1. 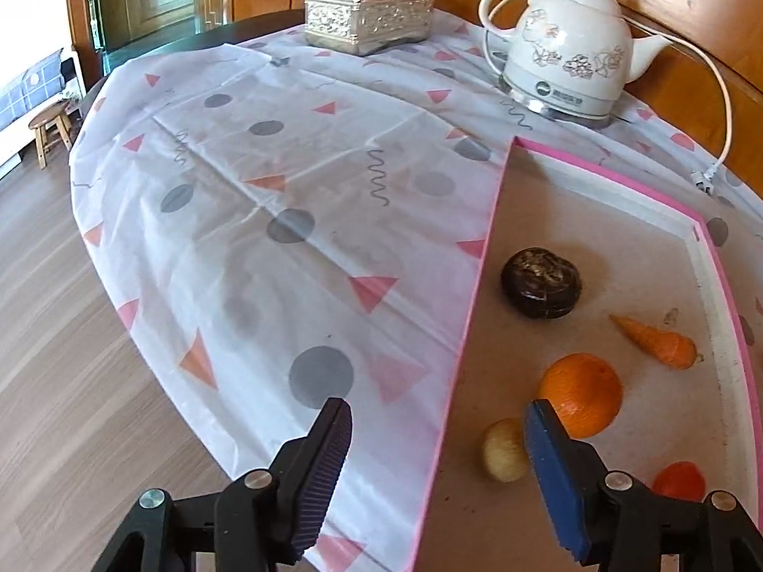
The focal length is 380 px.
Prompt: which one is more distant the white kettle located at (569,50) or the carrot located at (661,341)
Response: The white kettle

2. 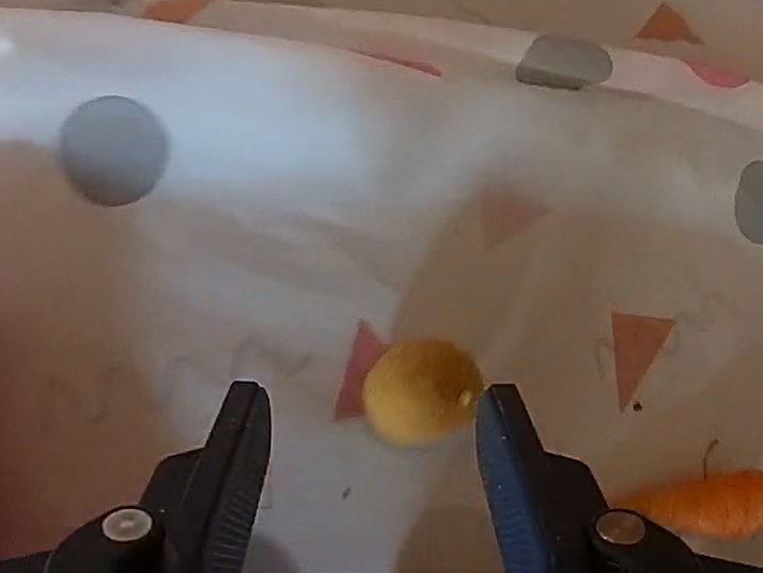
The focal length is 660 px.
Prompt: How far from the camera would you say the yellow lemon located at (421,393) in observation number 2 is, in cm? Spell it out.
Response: Fifteen centimetres

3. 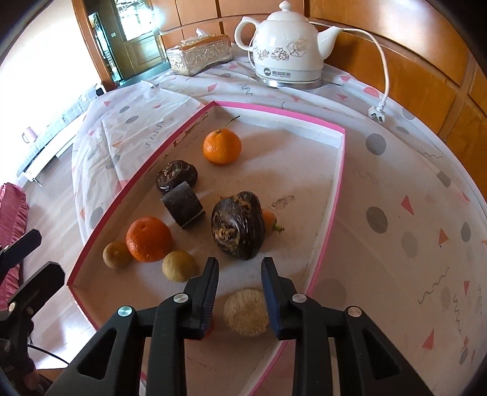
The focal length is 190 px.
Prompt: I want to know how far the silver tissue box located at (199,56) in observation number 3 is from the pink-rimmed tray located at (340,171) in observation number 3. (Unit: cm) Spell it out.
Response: Fifty centimetres

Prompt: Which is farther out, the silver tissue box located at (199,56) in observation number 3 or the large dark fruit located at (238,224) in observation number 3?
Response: The silver tissue box

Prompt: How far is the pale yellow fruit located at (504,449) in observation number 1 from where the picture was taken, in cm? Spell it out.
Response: Fourteen centimetres

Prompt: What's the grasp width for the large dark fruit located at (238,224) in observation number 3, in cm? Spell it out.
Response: Four centimetres

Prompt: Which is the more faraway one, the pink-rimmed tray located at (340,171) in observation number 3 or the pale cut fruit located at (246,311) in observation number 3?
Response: The pink-rimmed tray

